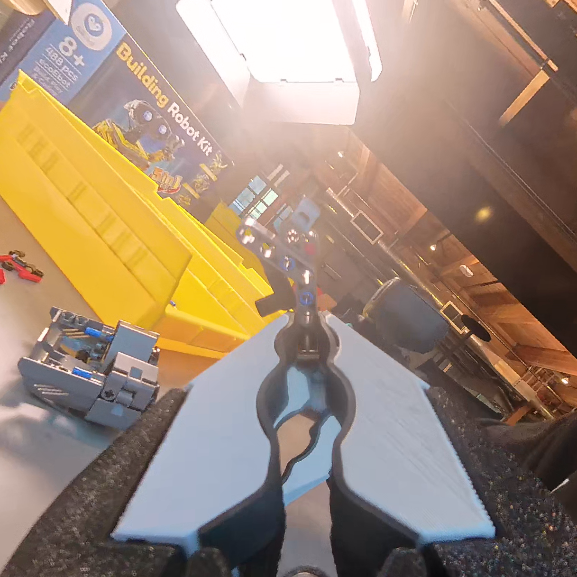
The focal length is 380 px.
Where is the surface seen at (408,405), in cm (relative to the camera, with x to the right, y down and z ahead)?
(2.9, 2.9, 8.6)

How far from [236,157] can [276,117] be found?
0.11 meters

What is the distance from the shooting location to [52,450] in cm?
18.8

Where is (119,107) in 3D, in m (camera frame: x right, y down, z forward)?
(-0.238, -0.247, 0.629)

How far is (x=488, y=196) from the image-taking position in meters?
3.92

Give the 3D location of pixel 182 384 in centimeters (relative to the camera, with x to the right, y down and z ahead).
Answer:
(-10.0, 9.7, 36.4)

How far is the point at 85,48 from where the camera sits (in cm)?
57.2

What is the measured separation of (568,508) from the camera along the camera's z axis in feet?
0.92

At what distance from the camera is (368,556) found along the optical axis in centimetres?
6.6

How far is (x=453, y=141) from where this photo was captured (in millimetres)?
3914

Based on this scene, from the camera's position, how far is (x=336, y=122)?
70.7 cm

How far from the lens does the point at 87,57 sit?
577mm

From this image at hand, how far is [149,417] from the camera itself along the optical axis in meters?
0.09
